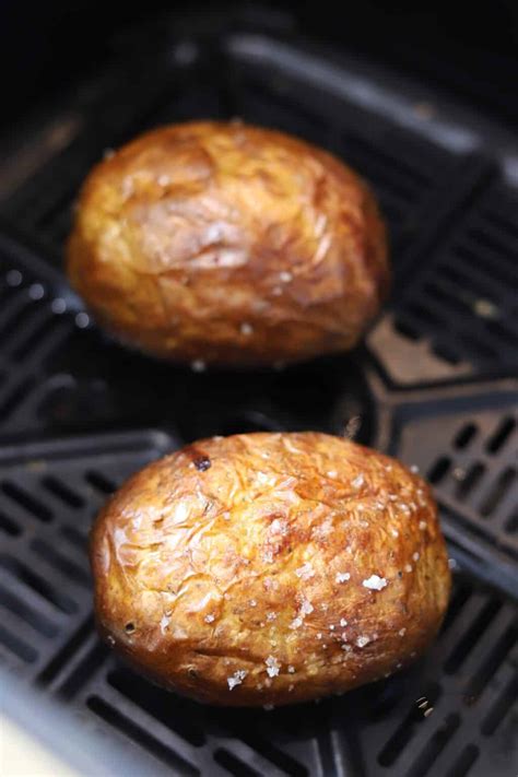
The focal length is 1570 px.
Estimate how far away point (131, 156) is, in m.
0.525
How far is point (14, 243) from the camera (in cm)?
58.4
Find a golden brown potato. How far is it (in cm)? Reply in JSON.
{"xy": [271, 569], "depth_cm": 44.2}
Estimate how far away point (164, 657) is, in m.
0.447
